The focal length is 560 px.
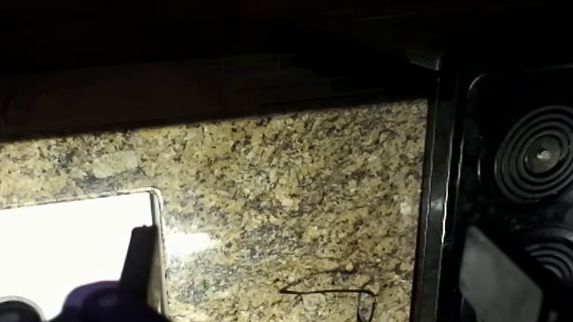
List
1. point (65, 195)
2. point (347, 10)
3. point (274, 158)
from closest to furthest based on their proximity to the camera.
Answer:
point (65, 195) → point (274, 158) → point (347, 10)

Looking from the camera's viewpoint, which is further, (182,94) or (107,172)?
(182,94)

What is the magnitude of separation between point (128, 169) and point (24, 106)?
26.2cm

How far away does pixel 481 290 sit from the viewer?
0.16 m

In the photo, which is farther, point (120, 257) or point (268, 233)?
point (120, 257)

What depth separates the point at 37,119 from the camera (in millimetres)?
743

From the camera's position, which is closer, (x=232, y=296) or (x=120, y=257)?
(x=232, y=296)

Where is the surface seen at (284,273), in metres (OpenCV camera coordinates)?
(-0.004, 0.174, 0.867)

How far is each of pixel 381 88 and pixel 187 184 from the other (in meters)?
0.35

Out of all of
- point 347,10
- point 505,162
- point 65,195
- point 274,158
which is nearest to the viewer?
point 65,195

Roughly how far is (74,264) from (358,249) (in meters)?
0.47

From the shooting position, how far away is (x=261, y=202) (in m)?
0.82

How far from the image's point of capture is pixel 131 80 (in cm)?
112.0

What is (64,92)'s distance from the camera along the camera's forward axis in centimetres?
99.0

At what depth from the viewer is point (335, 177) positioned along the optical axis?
33.39 inches

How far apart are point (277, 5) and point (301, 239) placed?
87.6 cm

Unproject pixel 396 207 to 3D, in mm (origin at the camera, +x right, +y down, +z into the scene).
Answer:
(167, 73, 902)

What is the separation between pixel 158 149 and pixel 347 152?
10.93 inches

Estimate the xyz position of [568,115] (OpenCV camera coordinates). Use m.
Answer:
(0.401, -0.064, 0.881)

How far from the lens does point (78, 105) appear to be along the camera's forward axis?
0.86 metres

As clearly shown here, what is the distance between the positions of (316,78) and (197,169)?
1.220 feet

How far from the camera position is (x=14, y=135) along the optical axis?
68.5 cm

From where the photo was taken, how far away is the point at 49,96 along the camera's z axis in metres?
0.96
